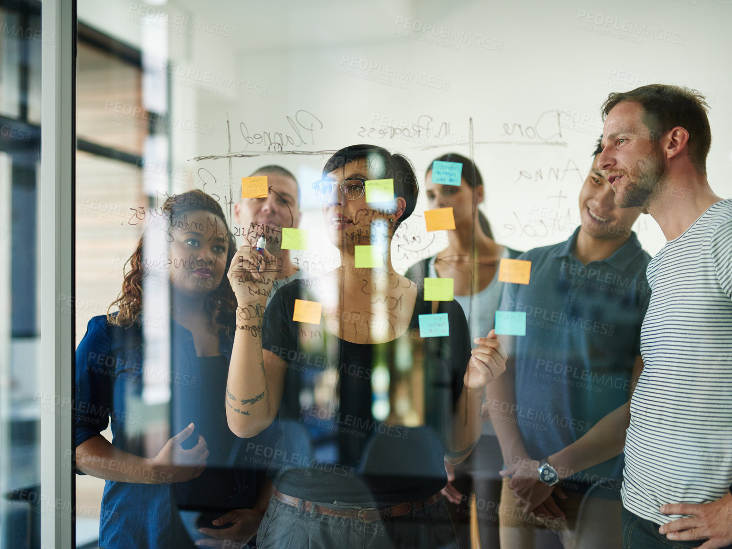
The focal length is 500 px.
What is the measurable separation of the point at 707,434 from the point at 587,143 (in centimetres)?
85

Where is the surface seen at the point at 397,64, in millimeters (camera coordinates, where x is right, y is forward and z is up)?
(100, 1599, 671)

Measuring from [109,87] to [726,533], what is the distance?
2333 mm

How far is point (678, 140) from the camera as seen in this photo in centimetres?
144

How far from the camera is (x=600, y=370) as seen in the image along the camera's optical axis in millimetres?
1490

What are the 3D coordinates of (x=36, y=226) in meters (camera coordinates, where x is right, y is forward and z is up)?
(-1.32, 1.96, 0.20)

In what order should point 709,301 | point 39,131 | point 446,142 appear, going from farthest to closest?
point 39,131, point 446,142, point 709,301

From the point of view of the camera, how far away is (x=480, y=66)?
5.09 ft

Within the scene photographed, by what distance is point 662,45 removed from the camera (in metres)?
1.48

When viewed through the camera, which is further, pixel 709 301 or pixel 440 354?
pixel 440 354

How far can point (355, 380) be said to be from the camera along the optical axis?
5.21 feet

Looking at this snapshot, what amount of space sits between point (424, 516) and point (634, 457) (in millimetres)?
622

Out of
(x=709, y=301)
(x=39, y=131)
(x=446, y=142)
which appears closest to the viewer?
(x=709, y=301)

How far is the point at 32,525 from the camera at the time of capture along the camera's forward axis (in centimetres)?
189

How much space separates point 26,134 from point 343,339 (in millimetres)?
1573

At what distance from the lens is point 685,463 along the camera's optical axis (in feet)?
4.36

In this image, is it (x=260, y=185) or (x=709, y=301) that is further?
(x=260, y=185)

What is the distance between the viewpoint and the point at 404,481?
1535 millimetres

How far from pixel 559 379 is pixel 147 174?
1.54 m

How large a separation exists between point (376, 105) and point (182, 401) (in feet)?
3.96

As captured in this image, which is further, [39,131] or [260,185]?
[39,131]

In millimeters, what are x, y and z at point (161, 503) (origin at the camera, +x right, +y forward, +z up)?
(-713, 1716, -798)

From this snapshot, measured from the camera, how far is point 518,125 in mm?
1523
